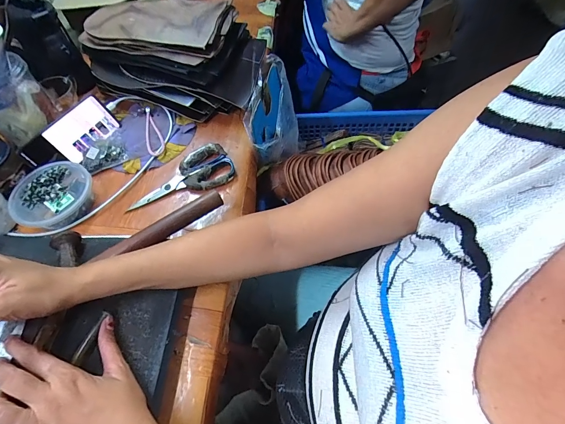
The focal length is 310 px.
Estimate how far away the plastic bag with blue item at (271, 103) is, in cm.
58.6
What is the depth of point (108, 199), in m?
0.527
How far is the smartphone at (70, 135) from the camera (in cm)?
54.1
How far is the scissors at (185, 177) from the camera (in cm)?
50.1
